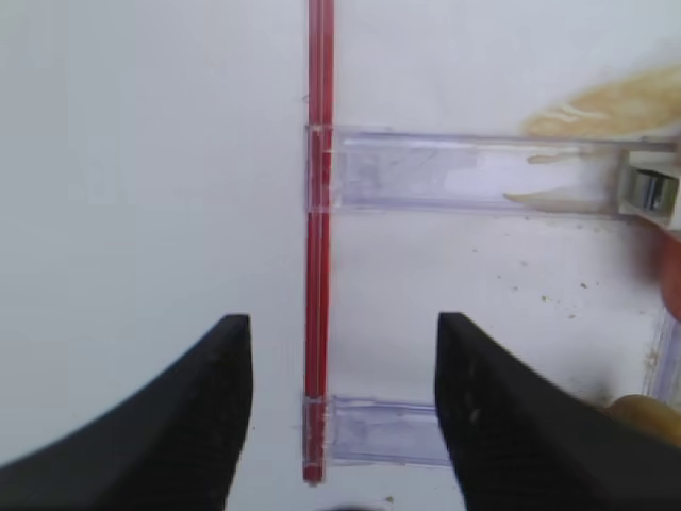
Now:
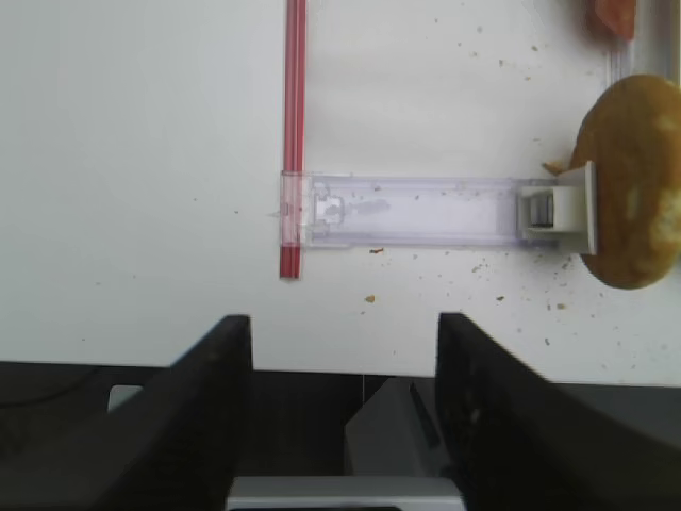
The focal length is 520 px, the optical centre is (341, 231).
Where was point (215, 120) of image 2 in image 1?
hidden
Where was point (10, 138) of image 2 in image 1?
[31, 351]
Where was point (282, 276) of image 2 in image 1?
[305, 478]
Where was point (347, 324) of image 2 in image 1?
out of view
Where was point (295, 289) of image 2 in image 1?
[318, 490]
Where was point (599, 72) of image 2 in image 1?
[653, 317]
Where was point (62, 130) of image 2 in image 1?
[81, 346]
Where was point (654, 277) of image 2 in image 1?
out of view
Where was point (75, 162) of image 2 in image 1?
[98, 375]
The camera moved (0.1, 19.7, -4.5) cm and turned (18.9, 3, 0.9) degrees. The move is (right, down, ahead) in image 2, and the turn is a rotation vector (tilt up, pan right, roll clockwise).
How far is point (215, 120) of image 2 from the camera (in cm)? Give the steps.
In image 1: hidden, so can't triangulate
Depth by eye ≈ 27.3 cm
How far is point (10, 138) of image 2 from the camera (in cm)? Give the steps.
In image 1: (31, 351)
Lens distortion: small
Without the rotation = (31, 351) rotated by (-18.9, -3, -0.9) degrees = (-55, 570)
Parallax in y = 570 − 138 = 432 px
Pixels from centre = 570 − 231 = 339 px
Depth = (focal length × move down − pixels from centre × move ahead) / parallax = (520 × 19.7 − 339 × (-4.5)) / 432 = (10244 − (-1525.5)) / 432 = 11769.5 / 432 = 27.2 cm
